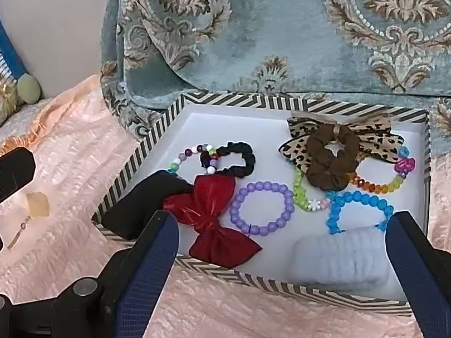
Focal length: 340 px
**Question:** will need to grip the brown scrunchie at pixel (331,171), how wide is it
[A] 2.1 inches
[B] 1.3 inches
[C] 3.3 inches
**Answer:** [A] 2.1 inches

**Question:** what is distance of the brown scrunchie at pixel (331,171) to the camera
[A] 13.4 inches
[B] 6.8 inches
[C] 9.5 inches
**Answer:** [A] 13.4 inches

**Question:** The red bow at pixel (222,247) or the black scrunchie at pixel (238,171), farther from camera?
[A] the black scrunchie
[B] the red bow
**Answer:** [A] the black scrunchie

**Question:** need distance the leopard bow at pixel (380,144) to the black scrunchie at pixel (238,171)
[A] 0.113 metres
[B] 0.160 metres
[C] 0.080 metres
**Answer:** [B] 0.160 metres

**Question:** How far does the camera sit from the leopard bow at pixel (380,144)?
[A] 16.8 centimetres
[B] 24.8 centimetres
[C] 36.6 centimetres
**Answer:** [C] 36.6 centimetres

